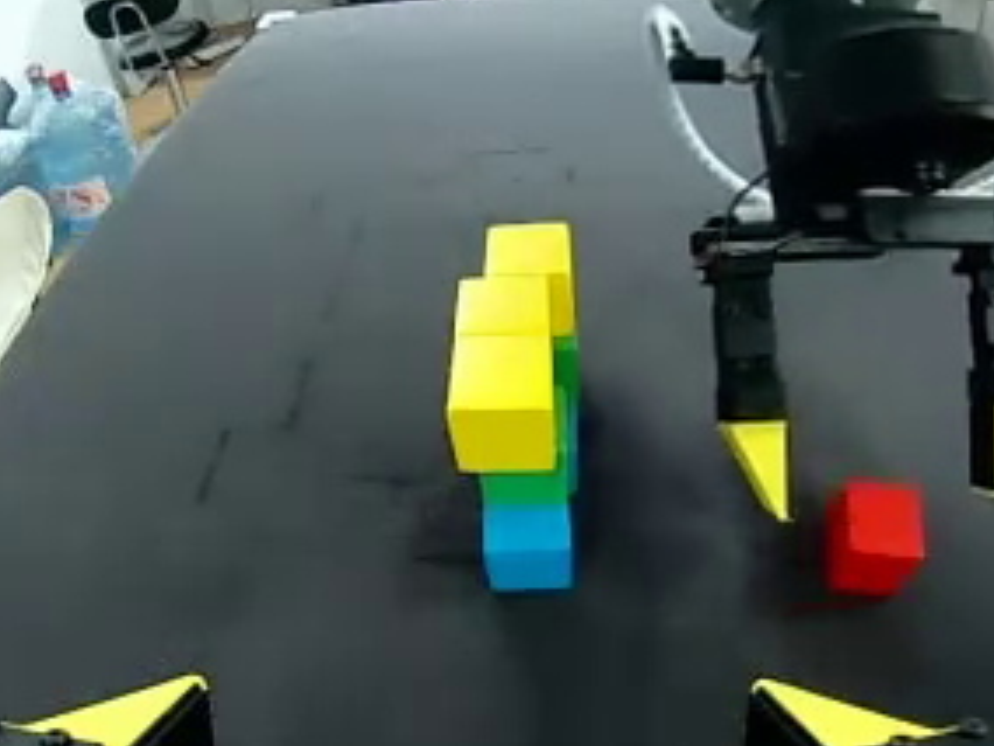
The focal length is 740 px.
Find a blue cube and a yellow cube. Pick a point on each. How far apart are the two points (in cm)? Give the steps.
Blue cube: at (523, 537), depth ≈ 25.1 cm
Yellow cube: at (498, 373), depth ≈ 22.2 cm
Difference across the image ≈ 5.5 cm
Depth difference = 25.1 - 22.2 = 2.9 cm
Total distance = √(difference across the image² + depth difference²) = √(5.5² + 2.9²) = 6.2 cm
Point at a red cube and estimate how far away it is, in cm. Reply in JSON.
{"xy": [873, 513], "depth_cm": 23.9}
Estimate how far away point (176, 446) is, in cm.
33.6
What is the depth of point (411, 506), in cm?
30.2
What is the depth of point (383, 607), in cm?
27.3
